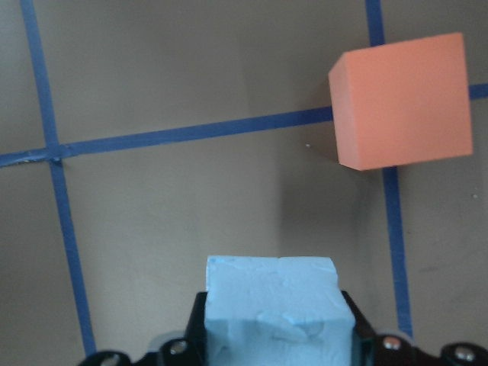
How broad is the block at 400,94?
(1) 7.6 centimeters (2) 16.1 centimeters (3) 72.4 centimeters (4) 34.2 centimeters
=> (1) 7.6 centimeters
